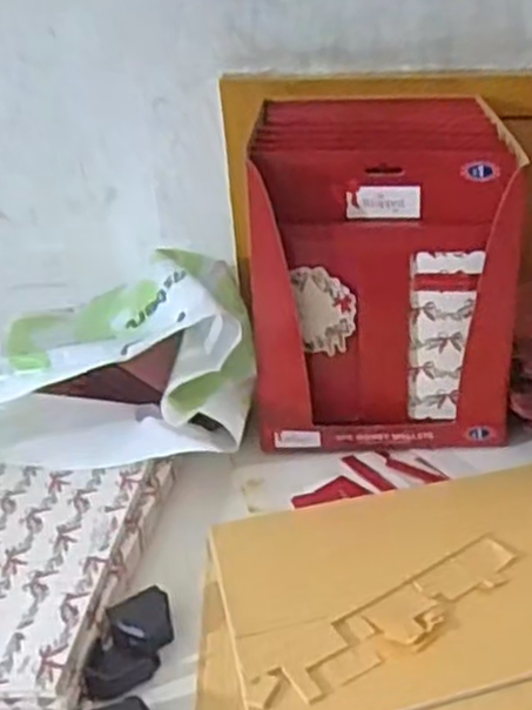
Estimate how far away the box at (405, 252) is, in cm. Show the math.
Endpoints: (387, 97), (387, 448)
Real size ~ 28.5 cm
Apparent size = 448 - 97 = 351 px
Focal length ~ 860 px
Depth = focal length * real size / apparent size = 860 * 28.5 / 351 = 69.8 cm
